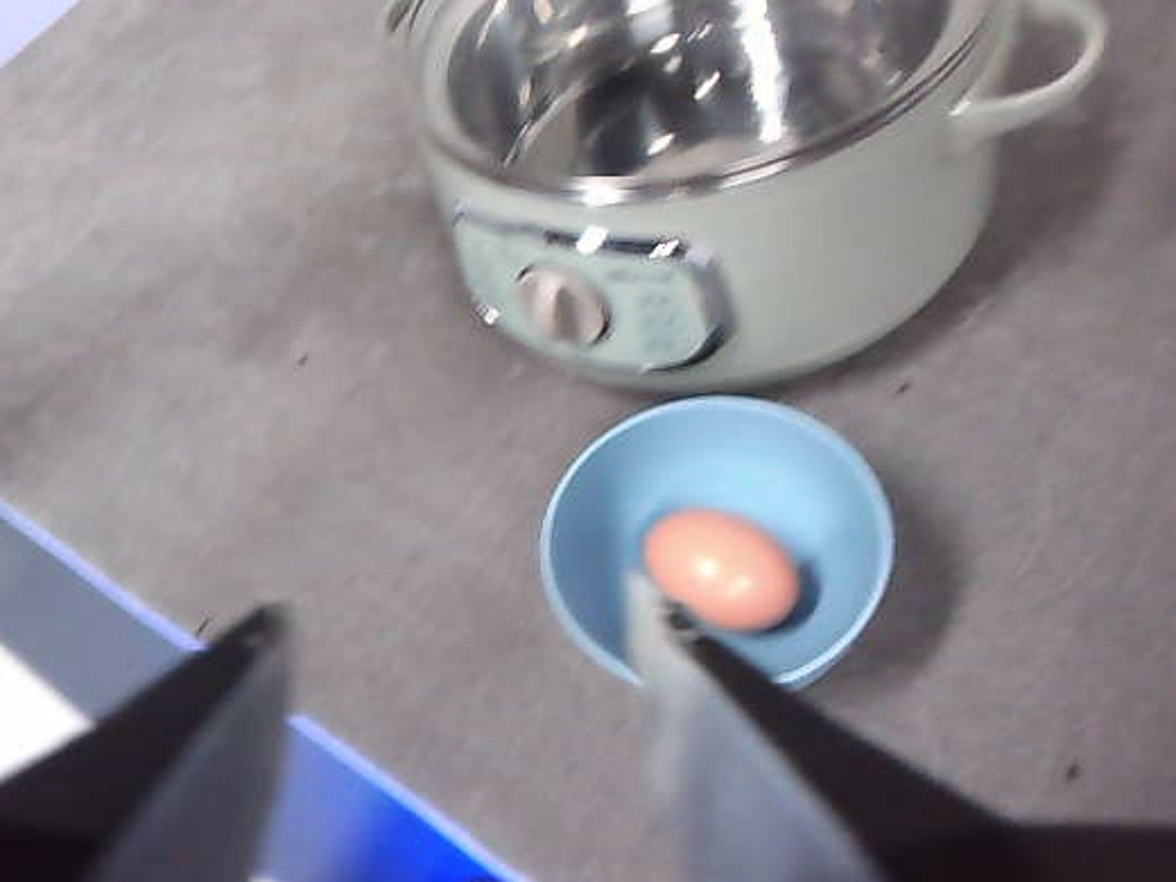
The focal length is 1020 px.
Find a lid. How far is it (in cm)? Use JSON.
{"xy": [625, 44], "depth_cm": 51.2}
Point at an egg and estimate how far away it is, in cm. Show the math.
Position in the image: (715, 564)
Edges: (656, 524), (790, 613)
Size in the image = sqrt((790 - 656)^2 + (613 - 524)^2) = 161 px
Physical size: about 5.8 cm
Depth = focal length * physical size / size in the image = 1020 * 5.8 / 161 = 36.7 cm
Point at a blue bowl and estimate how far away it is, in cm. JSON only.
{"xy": [756, 462], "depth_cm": 40.4}
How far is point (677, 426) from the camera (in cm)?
40.1
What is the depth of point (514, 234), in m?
0.394
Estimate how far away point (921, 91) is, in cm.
34.7
